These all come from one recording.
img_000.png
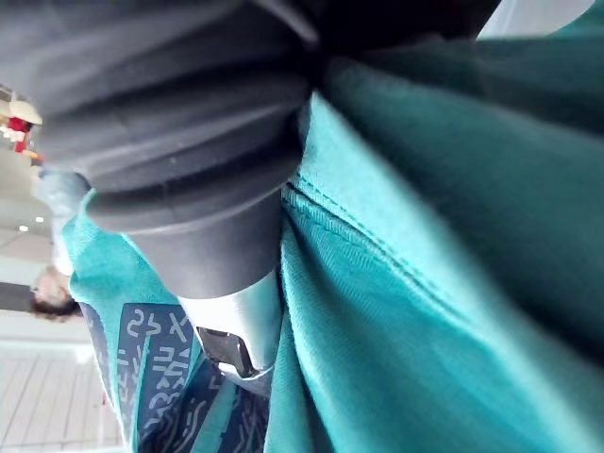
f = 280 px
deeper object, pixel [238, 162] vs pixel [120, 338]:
pixel [120, 338]
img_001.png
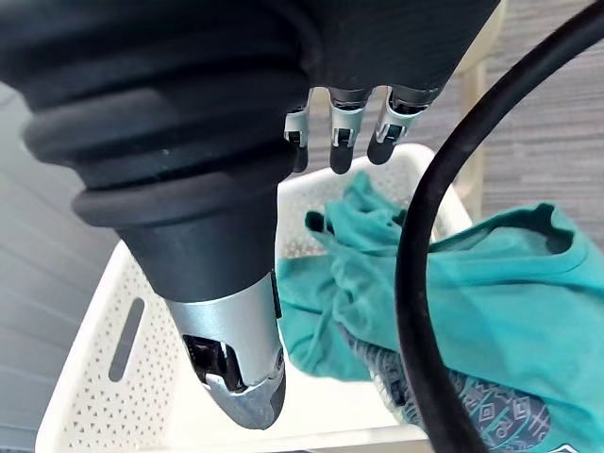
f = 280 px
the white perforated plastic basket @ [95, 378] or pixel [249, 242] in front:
pixel [249, 242]
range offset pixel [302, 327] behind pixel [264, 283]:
26 cm
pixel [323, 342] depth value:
32 cm
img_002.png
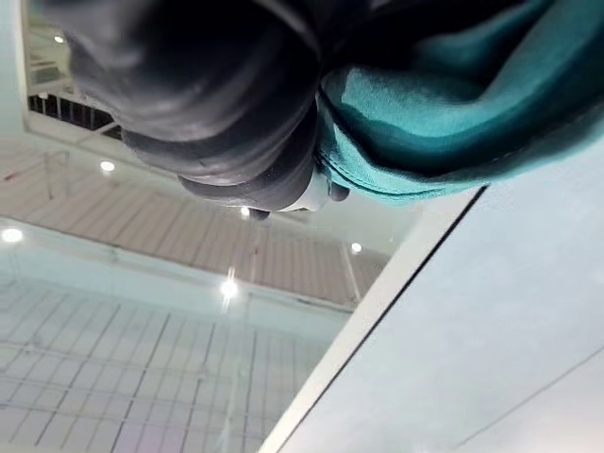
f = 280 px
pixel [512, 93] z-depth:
7 cm
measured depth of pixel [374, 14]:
7 cm
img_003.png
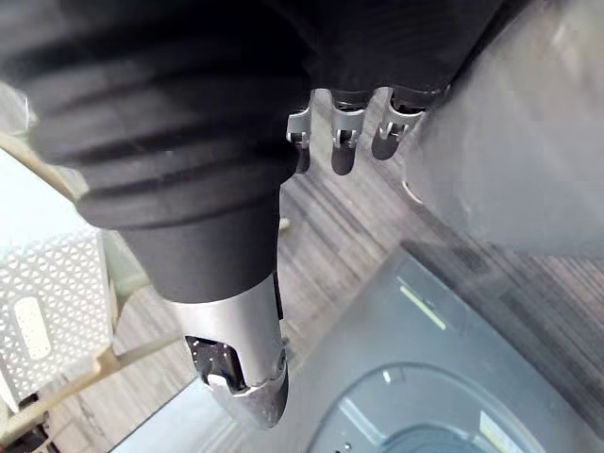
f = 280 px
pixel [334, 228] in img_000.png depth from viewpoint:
7 cm
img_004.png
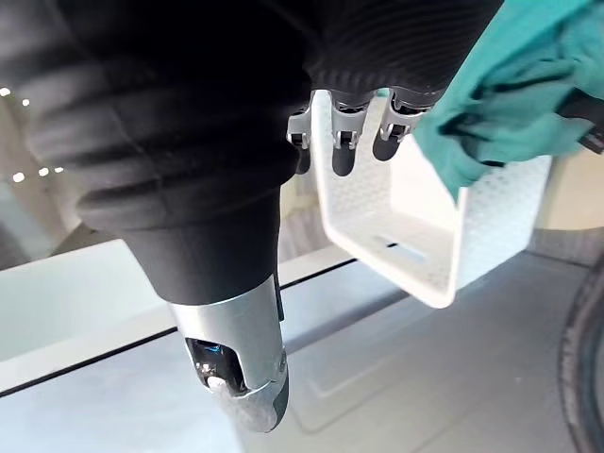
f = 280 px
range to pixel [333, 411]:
40 cm
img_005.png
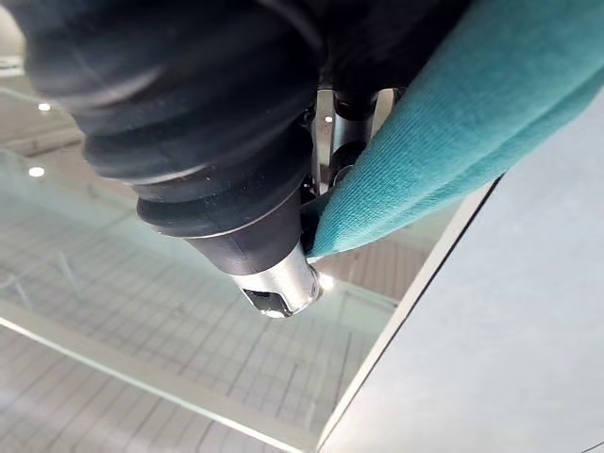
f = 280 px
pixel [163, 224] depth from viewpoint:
6 cm
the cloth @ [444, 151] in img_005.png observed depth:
5 cm
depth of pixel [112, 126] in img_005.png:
4 cm
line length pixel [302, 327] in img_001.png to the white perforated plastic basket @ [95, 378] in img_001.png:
22 cm
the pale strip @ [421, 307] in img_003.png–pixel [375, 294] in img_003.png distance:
10 cm
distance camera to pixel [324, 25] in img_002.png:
7 cm
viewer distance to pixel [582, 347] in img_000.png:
5 cm
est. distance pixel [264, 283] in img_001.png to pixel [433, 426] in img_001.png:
5 cm
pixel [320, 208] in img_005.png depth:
9 cm
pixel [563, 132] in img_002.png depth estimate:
7 cm
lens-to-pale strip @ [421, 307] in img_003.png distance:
48 cm
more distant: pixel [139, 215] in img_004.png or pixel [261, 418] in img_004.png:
pixel [261, 418] in img_004.png
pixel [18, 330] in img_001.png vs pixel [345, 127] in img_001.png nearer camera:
pixel [345, 127] in img_001.png
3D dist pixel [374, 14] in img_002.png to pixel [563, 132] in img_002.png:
5 cm
